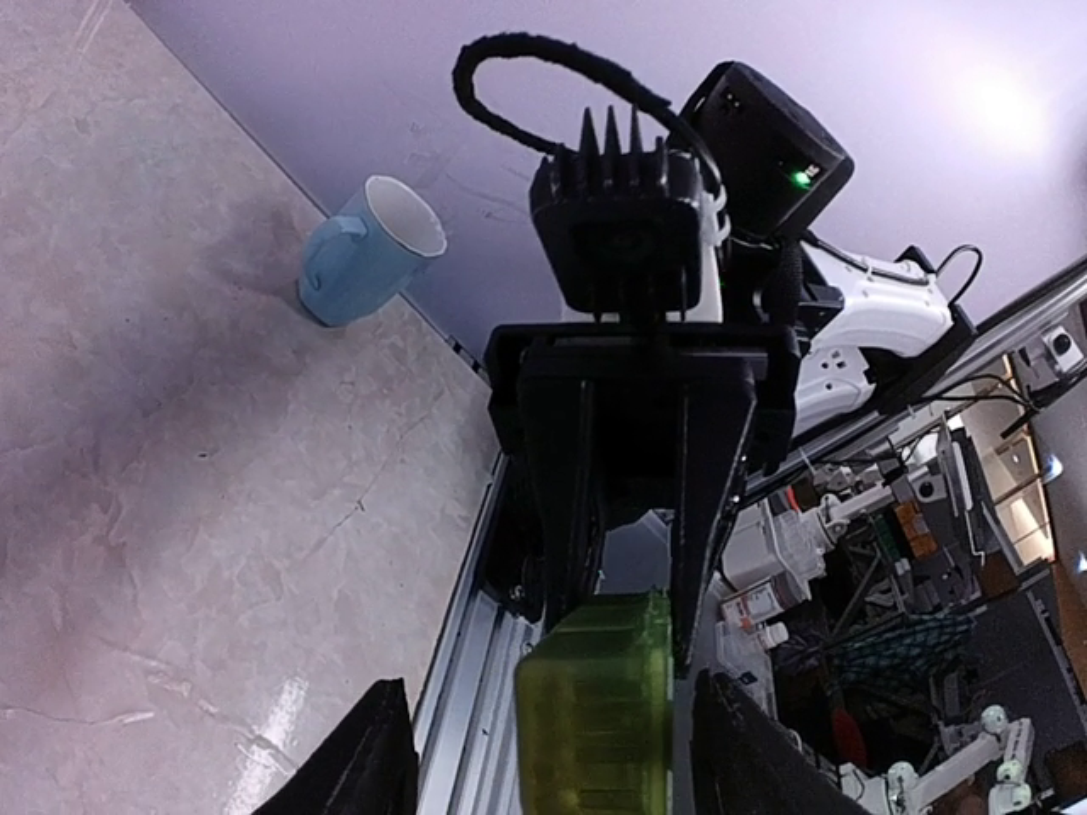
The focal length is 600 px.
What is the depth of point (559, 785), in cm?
8.1
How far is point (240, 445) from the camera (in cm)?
34.7
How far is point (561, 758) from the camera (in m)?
0.081
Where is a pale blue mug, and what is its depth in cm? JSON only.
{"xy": [364, 255], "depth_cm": 40.7}
